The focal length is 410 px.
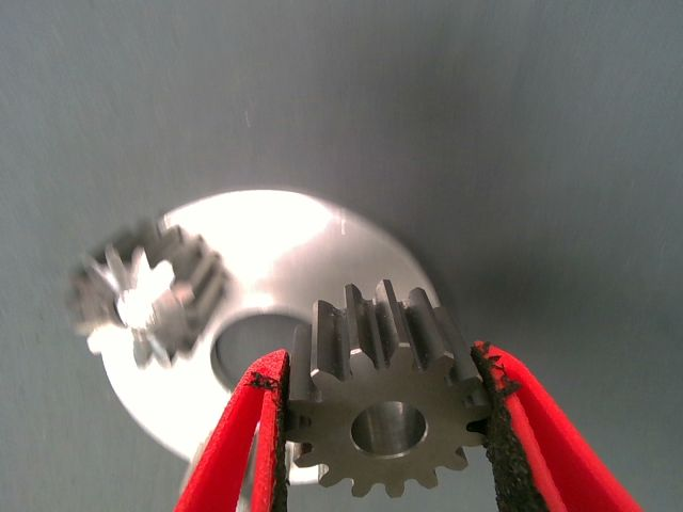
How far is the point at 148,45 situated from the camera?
129 mm

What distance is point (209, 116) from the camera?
0.445 ft

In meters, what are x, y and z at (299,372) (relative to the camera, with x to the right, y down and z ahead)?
(-0.010, 0.025, 0.083)

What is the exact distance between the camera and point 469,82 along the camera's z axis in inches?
5.34

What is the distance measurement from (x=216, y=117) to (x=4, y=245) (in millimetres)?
93

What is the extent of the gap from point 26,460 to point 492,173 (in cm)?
24.3

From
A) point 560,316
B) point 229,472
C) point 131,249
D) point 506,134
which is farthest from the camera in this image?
point 560,316

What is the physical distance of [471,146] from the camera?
0.14 metres

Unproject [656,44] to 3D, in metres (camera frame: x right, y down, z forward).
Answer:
(0.103, -0.069, 0.136)

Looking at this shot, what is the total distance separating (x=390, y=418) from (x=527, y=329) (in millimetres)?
99

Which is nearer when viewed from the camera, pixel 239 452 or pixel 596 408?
pixel 239 452

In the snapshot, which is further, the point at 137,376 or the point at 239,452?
the point at 137,376

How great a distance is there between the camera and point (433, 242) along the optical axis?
0.501ft

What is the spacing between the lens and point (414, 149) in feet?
0.46

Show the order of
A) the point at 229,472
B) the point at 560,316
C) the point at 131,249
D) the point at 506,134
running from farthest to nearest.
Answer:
1. the point at 560,316
2. the point at 506,134
3. the point at 131,249
4. the point at 229,472

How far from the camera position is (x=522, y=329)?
0.547ft

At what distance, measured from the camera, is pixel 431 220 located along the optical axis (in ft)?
0.49

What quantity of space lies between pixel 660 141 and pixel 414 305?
12.0 cm

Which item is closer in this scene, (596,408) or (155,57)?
(155,57)

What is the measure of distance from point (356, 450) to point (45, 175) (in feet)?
0.45

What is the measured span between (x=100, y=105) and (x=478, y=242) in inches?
5.48

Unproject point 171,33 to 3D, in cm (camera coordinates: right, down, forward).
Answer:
(-5.6, -6.8, 12.8)

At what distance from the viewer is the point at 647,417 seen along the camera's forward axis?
0.18 meters
